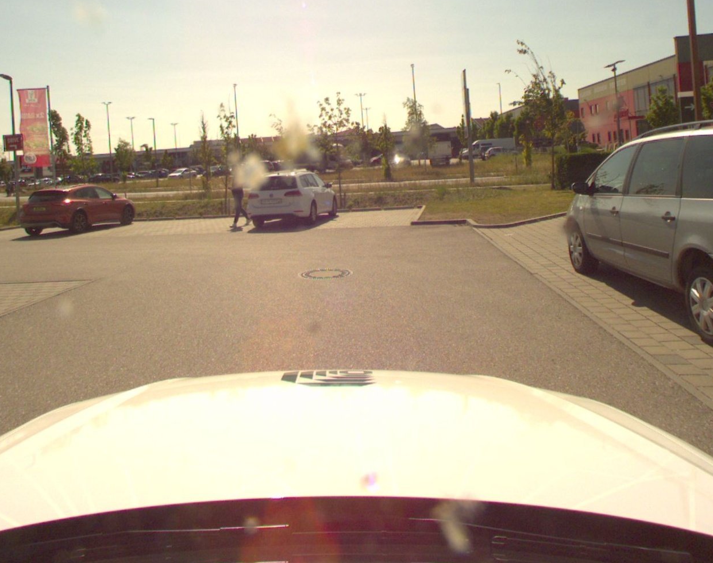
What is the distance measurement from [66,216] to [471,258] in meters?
12.7

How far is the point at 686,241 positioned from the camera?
474 centimetres

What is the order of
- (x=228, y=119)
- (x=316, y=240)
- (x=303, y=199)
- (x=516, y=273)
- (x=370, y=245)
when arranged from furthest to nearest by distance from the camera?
(x=228, y=119), (x=303, y=199), (x=316, y=240), (x=370, y=245), (x=516, y=273)

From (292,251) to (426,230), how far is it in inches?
136

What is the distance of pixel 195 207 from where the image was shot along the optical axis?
27.8 metres

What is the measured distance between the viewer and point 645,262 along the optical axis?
5571mm

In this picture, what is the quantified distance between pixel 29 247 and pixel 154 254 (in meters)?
5.03

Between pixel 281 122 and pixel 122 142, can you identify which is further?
pixel 122 142

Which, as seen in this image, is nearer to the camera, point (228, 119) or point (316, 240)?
point (316, 240)

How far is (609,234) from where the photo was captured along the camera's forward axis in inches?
248

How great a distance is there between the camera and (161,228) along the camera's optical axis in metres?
16.9

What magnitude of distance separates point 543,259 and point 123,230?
13.0m

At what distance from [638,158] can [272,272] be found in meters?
4.90

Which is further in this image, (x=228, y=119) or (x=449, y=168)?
(x=449, y=168)

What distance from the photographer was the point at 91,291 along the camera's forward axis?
282 inches

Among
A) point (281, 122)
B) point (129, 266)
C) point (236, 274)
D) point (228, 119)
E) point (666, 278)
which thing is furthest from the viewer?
point (281, 122)

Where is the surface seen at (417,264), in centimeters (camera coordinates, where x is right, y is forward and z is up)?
(87, 840, 28)

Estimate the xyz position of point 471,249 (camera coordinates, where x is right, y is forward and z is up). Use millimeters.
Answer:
(1886, 9531, 566)

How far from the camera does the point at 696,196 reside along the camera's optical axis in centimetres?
464

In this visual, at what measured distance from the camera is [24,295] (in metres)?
7.15

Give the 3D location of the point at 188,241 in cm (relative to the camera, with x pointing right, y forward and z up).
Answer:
(-385, 1255, 89)

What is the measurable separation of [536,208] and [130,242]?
10.2m

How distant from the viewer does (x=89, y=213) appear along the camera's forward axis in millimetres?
17023
